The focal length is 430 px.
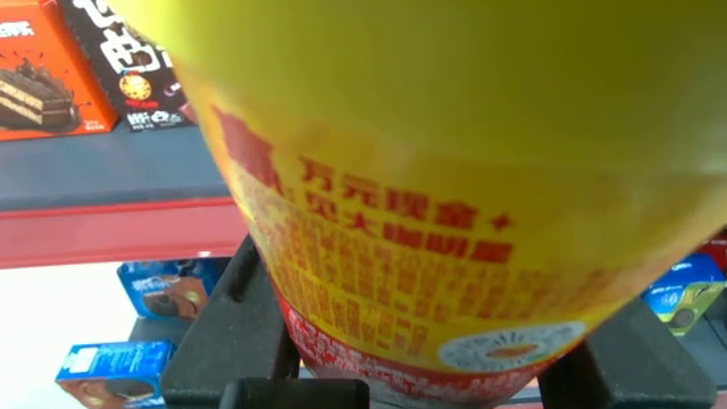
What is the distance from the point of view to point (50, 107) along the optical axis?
0.32 m

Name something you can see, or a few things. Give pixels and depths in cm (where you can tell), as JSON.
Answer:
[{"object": "yellow can", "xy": [453, 151]}, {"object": "orange box", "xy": [29, 65], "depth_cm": 29.7}]

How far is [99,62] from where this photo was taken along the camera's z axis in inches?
11.61

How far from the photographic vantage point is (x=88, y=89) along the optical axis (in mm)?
311

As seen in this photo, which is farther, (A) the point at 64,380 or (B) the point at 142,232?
(A) the point at 64,380

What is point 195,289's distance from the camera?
0.59 meters

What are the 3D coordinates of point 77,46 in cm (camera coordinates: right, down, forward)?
(-19.4, -10.7, 29.6)

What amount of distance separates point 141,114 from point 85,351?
41.3cm

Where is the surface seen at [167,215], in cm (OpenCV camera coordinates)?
(-12.6, 0.7, 28.5)

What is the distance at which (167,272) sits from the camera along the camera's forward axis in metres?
0.58

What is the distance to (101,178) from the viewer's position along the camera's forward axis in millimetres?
298

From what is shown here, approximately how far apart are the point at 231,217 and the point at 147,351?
0.38m

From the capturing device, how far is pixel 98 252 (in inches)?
11.61

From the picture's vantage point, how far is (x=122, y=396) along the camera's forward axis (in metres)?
0.57

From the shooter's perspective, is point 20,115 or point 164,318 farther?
point 164,318

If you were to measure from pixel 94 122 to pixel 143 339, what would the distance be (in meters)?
0.41

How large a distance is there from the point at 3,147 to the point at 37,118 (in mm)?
37
